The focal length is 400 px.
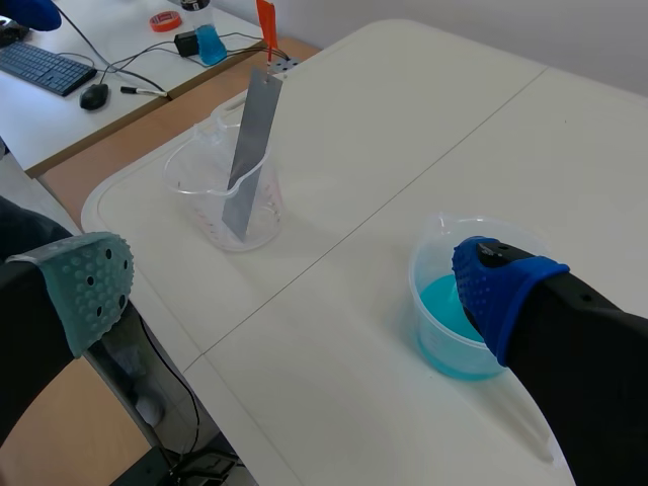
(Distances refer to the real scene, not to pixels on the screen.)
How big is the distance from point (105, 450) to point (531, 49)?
844mm

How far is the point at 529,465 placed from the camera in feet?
0.812

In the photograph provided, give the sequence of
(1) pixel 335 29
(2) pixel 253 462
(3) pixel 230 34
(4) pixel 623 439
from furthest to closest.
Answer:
(3) pixel 230 34
(1) pixel 335 29
(2) pixel 253 462
(4) pixel 623 439

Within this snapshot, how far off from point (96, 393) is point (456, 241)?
0.527 m

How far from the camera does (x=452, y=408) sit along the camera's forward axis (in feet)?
0.893

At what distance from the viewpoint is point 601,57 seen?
0.564 metres

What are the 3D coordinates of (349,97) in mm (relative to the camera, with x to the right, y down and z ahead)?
(25, -180, 497)

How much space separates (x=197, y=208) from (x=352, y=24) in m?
0.730

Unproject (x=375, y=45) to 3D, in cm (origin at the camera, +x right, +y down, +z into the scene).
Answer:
(6.4, -28.1, 56.5)

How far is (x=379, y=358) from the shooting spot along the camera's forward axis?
0.979 ft

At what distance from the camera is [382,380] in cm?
28.9

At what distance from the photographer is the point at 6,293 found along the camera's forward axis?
7.3 centimetres

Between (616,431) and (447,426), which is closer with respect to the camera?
(616,431)

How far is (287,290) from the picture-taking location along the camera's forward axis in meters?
0.343

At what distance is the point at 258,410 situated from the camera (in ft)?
0.936

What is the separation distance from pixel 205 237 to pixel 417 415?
25.0cm

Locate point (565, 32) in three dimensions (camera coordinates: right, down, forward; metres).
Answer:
(0.349, -0.309, 0.579)

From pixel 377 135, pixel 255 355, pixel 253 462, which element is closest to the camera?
pixel 253 462

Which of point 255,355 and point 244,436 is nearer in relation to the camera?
point 244,436

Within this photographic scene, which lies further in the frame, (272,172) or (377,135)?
(377,135)

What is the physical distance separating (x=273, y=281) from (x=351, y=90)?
287 millimetres

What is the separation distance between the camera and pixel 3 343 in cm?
7.4

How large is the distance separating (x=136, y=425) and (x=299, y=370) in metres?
0.338
